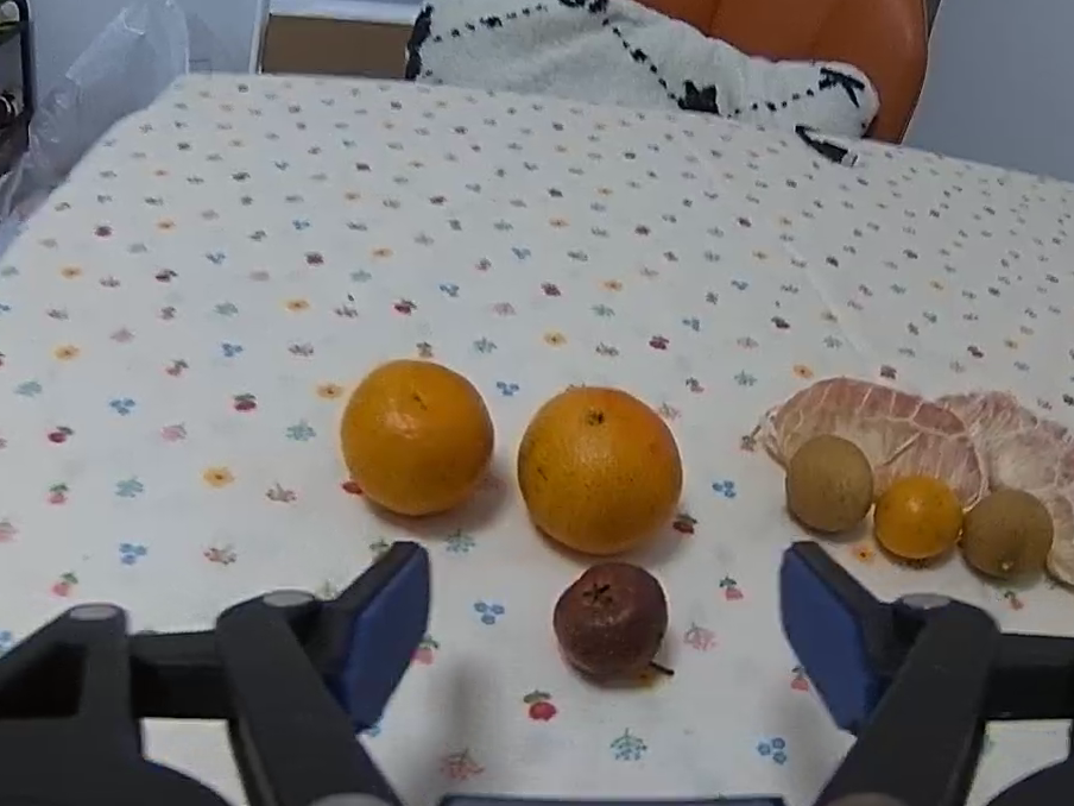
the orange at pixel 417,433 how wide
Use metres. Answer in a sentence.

Side to side, the width of the orange at pixel 417,433 is about 0.038 meters.

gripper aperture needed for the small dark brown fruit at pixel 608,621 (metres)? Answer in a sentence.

The breadth of the small dark brown fruit at pixel 608,621 is about 0.025 meters.

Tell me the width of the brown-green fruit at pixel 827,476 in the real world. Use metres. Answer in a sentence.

A grasp on the brown-green fruit at pixel 827,476 requires a jaw opening of about 0.025 meters.

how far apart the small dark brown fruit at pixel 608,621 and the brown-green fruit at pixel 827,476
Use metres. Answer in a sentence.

The distance separating the small dark brown fruit at pixel 608,621 and the brown-green fruit at pixel 827,476 is roughly 0.083 meters.

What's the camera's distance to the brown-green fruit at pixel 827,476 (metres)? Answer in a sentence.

The brown-green fruit at pixel 827,476 appears at a camera distance of 0.234 meters.

